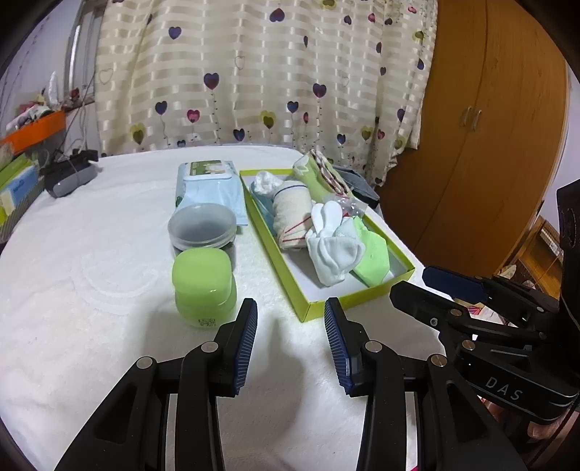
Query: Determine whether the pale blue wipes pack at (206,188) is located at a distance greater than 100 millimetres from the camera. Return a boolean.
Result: True
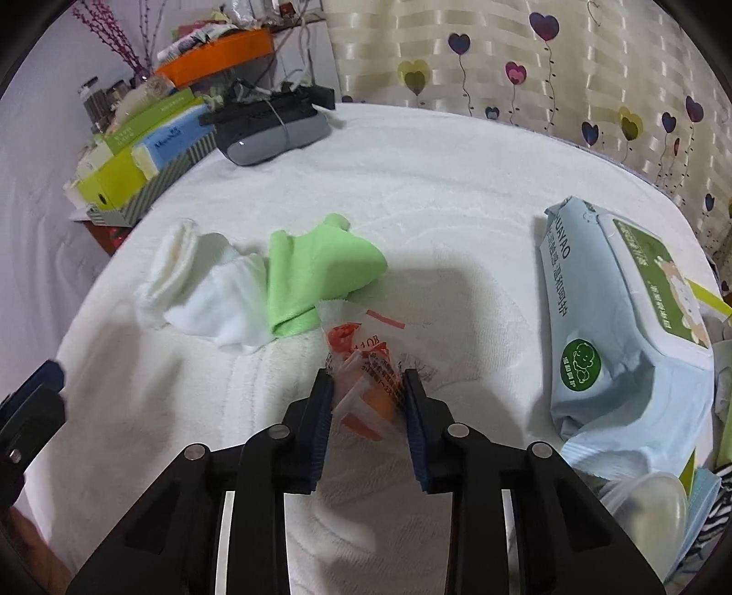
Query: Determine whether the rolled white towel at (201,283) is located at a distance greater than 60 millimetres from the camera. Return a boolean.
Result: True
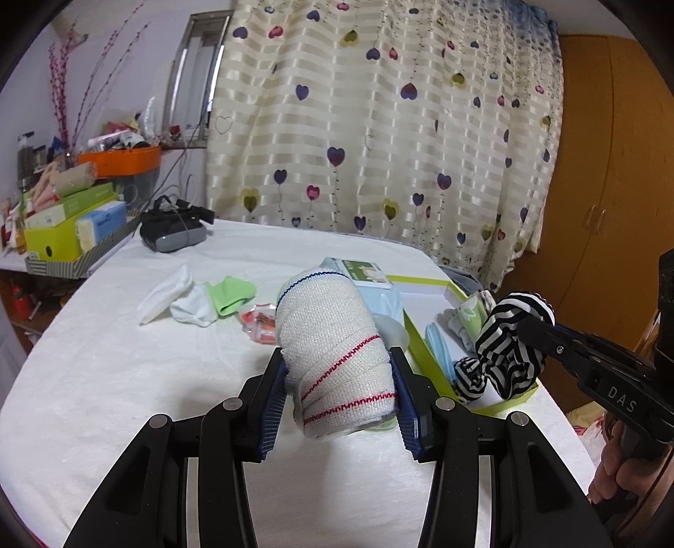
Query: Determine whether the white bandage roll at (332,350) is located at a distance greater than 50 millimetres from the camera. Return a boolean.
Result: True
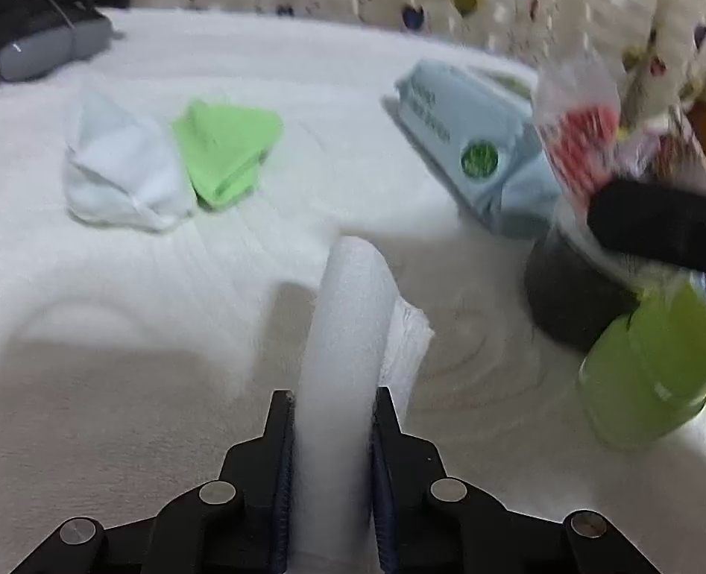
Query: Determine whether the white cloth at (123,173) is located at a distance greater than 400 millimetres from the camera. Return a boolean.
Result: False
